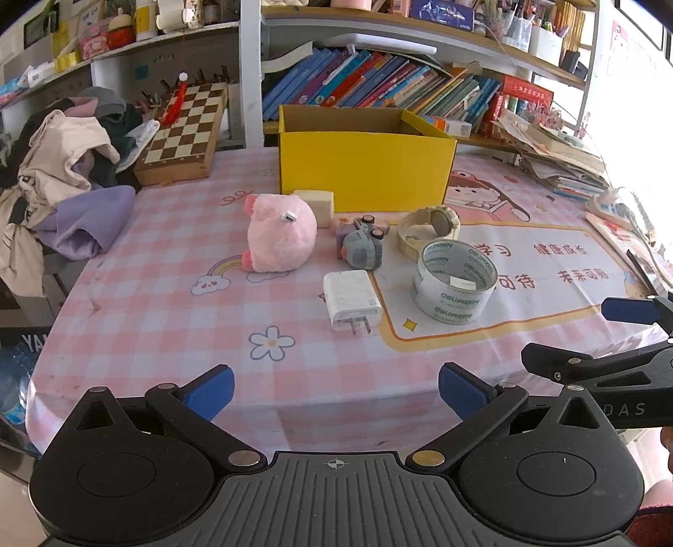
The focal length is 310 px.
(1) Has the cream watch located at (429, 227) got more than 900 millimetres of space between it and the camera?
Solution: no
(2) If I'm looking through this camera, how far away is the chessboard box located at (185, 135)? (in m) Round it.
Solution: about 0.49 metres
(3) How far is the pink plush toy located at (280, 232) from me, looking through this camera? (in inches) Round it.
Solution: about 11 inches
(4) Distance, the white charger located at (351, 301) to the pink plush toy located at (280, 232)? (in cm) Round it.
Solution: about 9 centimetres
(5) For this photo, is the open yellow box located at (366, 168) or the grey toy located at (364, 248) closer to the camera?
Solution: the grey toy
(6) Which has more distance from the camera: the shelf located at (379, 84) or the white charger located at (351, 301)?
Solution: the shelf
